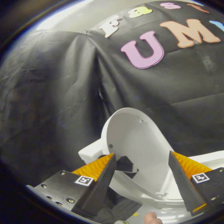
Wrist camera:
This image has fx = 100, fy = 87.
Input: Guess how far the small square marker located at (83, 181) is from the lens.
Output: roughly 3.0 in
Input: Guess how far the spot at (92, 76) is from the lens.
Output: roughly 31.5 in
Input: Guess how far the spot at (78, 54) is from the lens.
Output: roughly 30.2 in
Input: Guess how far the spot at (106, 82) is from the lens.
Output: roughly 33.1 in
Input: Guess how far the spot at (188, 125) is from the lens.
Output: roughly 20.9 in
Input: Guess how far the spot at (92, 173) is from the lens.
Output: roughly 3.9 in
